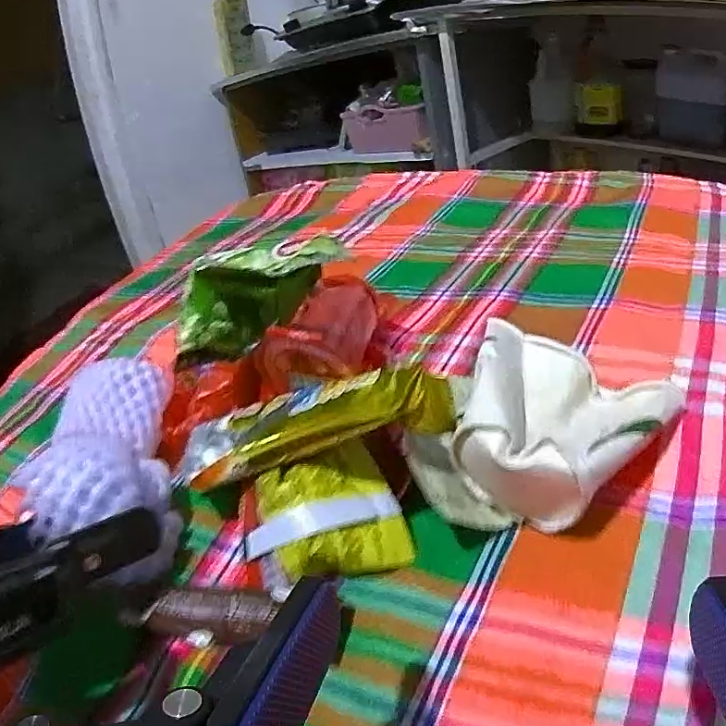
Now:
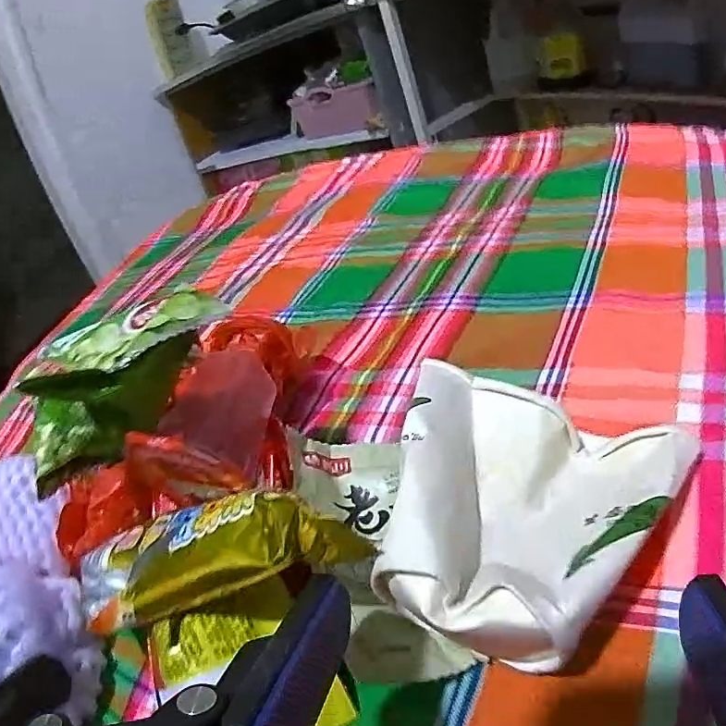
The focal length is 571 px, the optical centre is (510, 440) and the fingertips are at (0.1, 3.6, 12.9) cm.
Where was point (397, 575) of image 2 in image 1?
[475, 431]
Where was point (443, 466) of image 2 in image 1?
[506, 379]
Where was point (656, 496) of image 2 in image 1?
[652, 419]
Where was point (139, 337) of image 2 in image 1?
[292, 259]
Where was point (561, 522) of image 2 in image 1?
[582, 431]
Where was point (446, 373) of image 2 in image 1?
[505, 327]
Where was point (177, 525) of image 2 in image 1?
[299, 397]
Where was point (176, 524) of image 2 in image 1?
[298, 397]
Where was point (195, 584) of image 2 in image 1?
[312, 435]
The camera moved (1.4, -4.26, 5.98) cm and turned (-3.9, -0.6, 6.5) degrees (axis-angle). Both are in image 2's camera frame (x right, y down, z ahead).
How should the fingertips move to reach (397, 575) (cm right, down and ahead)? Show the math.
In image 1: (475, 431)
Lens distortion: small
Corrected for the turn = (475, 431) rotated by (3.9, 0.6, -6.5) degrees = (478, 396)
Disparity in y = 396 - 575 = -179 px
Pixels from centre = 396 - 440 = -44 px
Depth = (focal length * move down - pixels from centre * move ahead) / disparity = (571 * (-4.26) - (-44) * 5.98) / (-179) = (-2432.46 - (-263.12)) / (-179) = -2169.34 / (-179) = 12.1 cm
Right of the camera: about -2.5 cm
Down from the camera: about 3.0 cm
From the fingertips = (right, down, depth) - fingertips = (-2.5, 3.0, 12.1) - (0.1, 3.6, 12.9) = (-2.6, -0.6, -0.8) cm
Between the fingers? maybe
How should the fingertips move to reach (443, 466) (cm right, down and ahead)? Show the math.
In image 1: (506, 379)
Lens distortion: small
Corrected for the turn = (506, 379) rotated by (3.9, 0.6, -6.5) degrees = (503, 340)
Disparity in y = 340 - 466 = -126 px
Pixels from centre = 340 - 440 = -100 px
Depth = (focal length * move down - pixels from centre * move ahead) / disparity = (571 * (-4.26) - (-100) * 5.98) / (-126) = (-2432.46 - (-598)) / (-126) = -1834.46 / (-126) = 14.6 cm
Right of the camera = (x - centre x) * depth / focal length = (443 - 510) * 14.6 / 571 = -1.7 cm
Down from the camera = (y - centre y) * depth / focal length = (466 - 440) * 14.6 / 571 = 0.7 cm
From the fingertips = (right, down, depth) - fingertips = (-1.7, 0.7, 14.6) - (0.1, 3.6, 12.9) = (-1.8, -2.9, 1.7) cm
Between the fingers? no
